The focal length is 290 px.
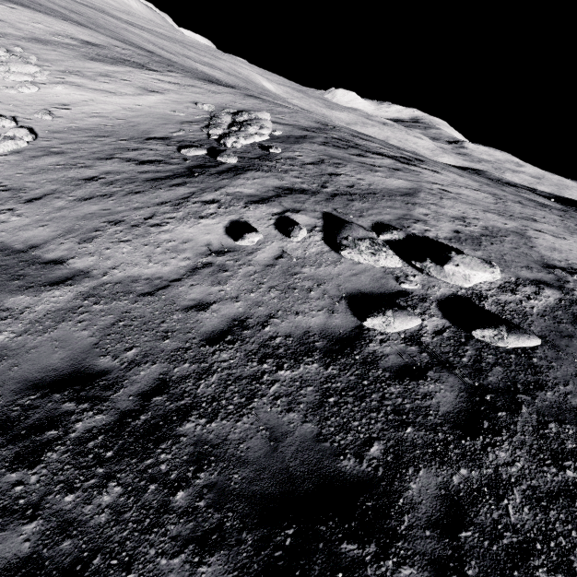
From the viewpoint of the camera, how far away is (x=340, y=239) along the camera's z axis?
7.67 metres

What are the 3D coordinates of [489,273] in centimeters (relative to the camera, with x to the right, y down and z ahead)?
(459, -35, 672)

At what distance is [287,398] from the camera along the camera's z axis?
4555mm

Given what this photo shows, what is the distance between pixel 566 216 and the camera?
2103 centimetres

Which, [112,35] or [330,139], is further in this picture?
[112,35]

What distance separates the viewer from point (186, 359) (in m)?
5.14

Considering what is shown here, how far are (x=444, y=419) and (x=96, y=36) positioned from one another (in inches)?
1575

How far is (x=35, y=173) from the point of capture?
10789 mm

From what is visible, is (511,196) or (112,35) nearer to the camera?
(511,196)

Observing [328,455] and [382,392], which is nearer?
[328,455]

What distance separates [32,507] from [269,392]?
3.09 metres

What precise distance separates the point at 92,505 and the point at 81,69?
1033 inches

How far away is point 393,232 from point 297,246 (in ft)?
8.92

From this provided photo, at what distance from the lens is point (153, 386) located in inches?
186

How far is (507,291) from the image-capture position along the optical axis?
6.90 metres

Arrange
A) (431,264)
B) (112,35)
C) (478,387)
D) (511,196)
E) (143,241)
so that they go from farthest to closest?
1. (112,35)
2. (511,196)
3. (143,241)
4. (431,264)
5. (478,387)

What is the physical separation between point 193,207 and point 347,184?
5937 millimetres

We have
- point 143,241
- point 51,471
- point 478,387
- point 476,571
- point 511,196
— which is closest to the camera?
point 476,571

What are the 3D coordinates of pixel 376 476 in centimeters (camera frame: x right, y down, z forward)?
(110, 235, 370)

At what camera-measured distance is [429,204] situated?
10.9m

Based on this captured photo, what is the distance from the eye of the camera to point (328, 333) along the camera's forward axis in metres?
5.61

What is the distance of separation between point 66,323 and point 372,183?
11.0m

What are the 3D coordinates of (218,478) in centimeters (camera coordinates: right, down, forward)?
(-87, 237, 367)
